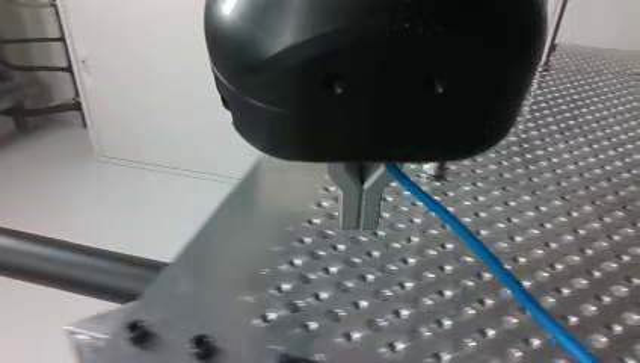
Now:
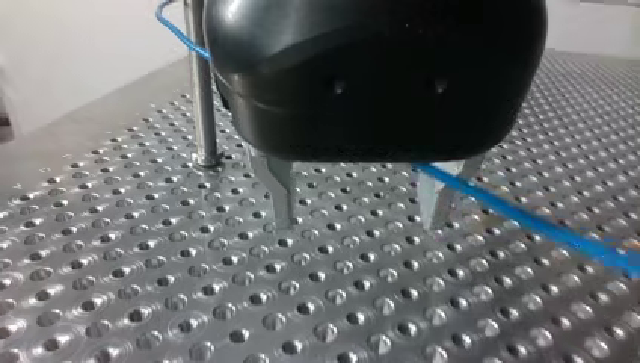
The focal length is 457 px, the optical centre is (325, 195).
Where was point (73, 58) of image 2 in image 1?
[146, 46]
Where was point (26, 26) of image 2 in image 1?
[101, 15]
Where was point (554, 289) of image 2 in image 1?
out of view
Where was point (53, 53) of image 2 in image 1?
[127, 42]
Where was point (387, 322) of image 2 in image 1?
out of view
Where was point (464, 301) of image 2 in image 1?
out of view
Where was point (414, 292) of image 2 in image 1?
out of view
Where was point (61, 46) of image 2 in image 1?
[134, 35]
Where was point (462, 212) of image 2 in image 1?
out of view
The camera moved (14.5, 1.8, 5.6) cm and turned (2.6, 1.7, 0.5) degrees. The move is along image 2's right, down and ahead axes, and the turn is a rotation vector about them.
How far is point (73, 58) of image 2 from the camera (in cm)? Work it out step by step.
In image 1: (146, 46)
Lens distortion: small
Without the rotation = (146, 46) rotated by (-2.6, -1.7, -0.5) degrees = (132, 69)
Shift in x = 132 − 73 = 59 px
Pixels from centre = 132 − 325 = -193 px
Depth = (focal length × move right − pixels from centre × move ahead) ÷ shift = (457 × 14.5 − (-193) × 5.6) ÷ 59 = (6626.5 − (-1080.8)) ÷ 59 = 7707.3 ÷ 59 = 130.6 cm
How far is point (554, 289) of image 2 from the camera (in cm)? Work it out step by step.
In image 1: out of view, so can't triangulate
Estimated depth ≈ 20.3 cm
